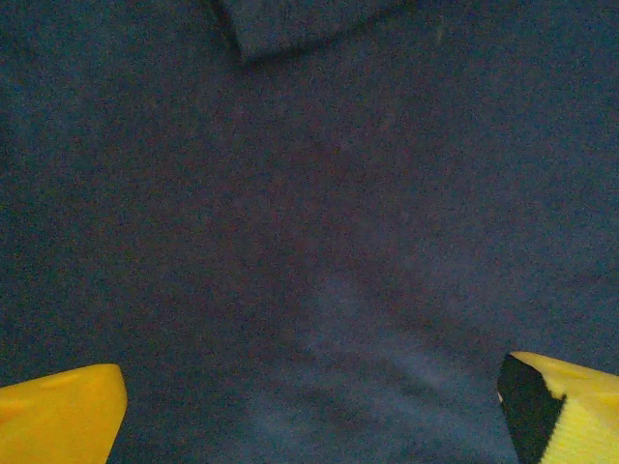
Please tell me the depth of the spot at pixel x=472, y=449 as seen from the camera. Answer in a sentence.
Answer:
Along the camera's viewing axis, the spot at pixel x=472, y=449 is 167mm out.
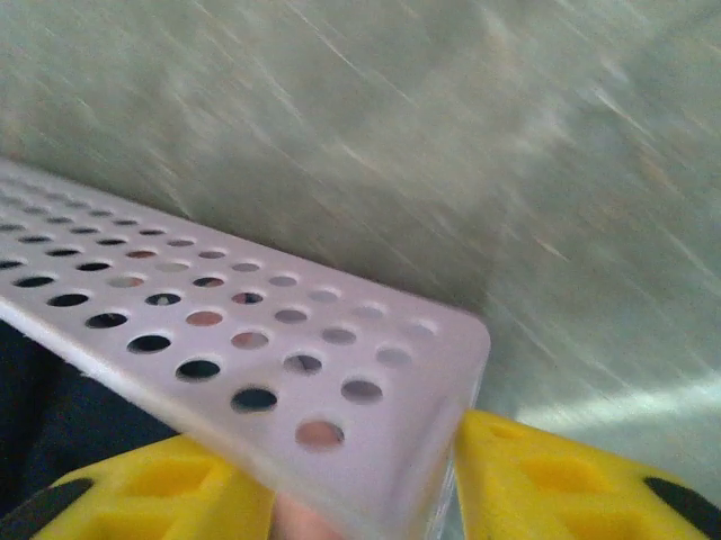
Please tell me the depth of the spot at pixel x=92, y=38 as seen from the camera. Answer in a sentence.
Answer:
Along the camera's viewing axis, the spot at pixel x=92, y=38 is 180mm out.
